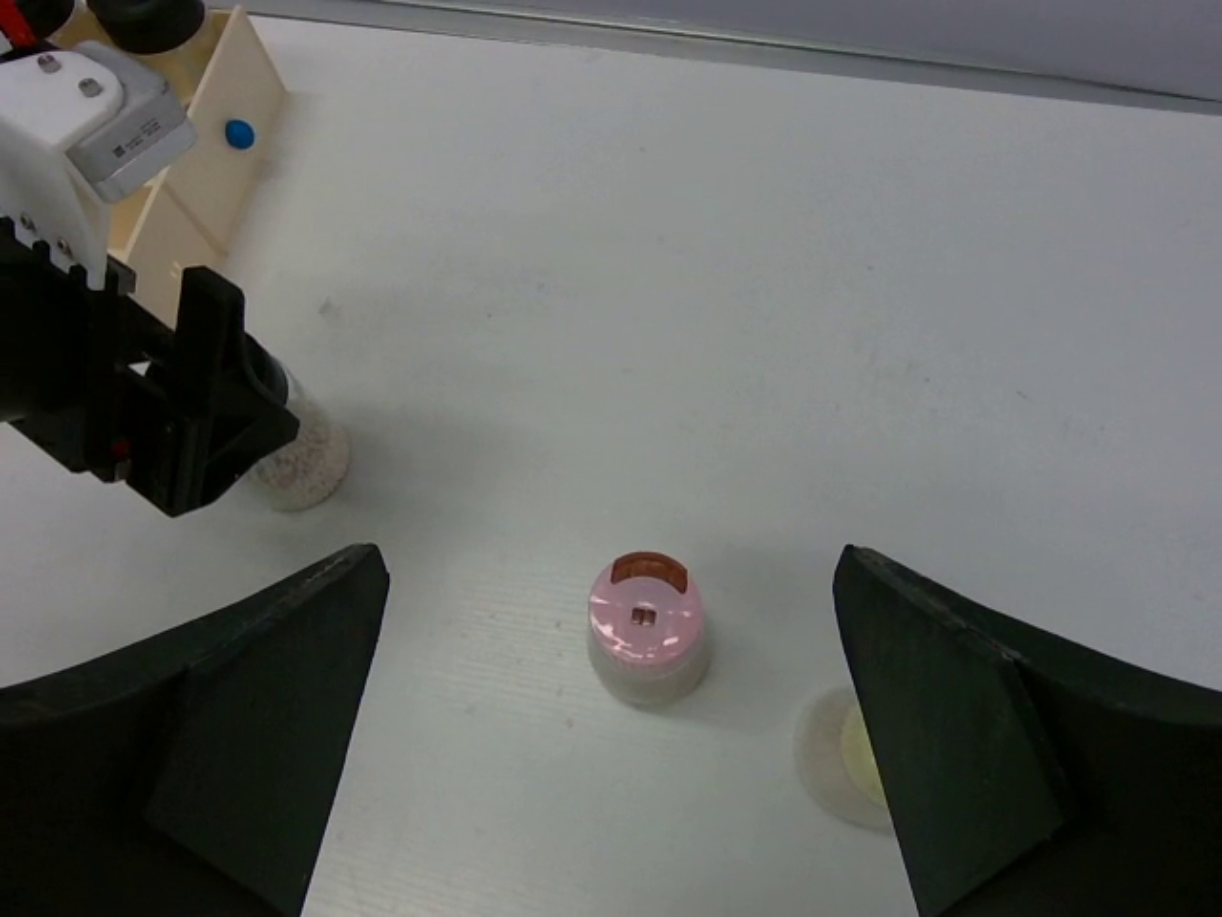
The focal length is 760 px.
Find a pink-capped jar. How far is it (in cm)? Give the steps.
Location: (652, 650)
Opposite edges: (590, 628), (705, 628)
Apparent size = 705 - 590 = 115 px
Real size: about 4.5 cm
Distance = focal length * real size / apparent size = 760 * 4.5 / 115 = 29.7 cm
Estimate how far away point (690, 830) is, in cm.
36.3
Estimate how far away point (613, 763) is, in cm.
37.6
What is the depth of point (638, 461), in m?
0.44
